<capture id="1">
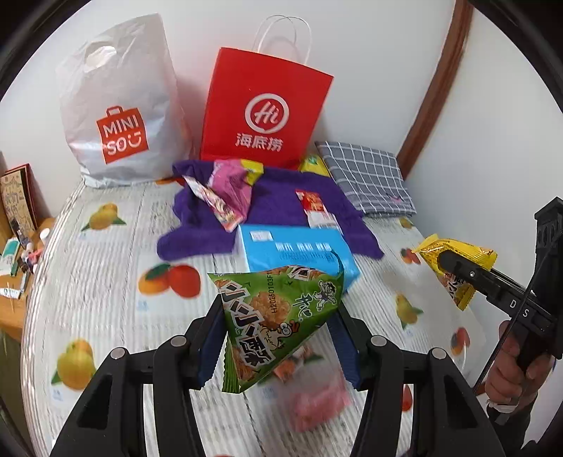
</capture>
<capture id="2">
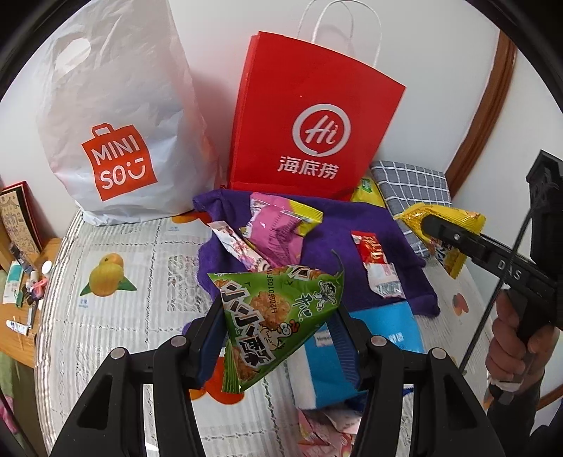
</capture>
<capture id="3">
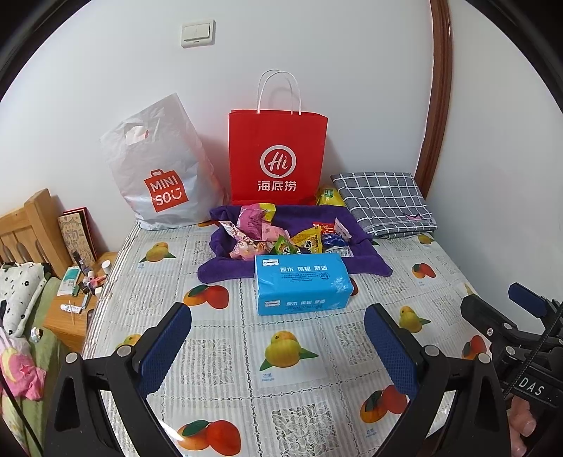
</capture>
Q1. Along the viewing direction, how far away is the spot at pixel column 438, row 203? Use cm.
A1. 64 centimetres

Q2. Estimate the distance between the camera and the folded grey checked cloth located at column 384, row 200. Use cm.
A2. 60 centimetres

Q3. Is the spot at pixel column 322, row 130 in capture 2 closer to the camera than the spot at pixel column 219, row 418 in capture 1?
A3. no

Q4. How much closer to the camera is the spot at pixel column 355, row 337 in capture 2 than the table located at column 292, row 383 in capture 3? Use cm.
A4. 18 centimetres

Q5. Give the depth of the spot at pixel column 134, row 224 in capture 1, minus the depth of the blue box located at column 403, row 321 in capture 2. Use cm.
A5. 8 centimetres

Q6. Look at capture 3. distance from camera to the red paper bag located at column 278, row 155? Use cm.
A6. 47 centimetres

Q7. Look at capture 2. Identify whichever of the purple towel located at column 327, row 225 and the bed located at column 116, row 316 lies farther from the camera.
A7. the purple towel

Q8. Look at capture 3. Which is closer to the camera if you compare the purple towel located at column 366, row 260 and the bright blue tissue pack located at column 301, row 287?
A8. the bright blue tissue pack

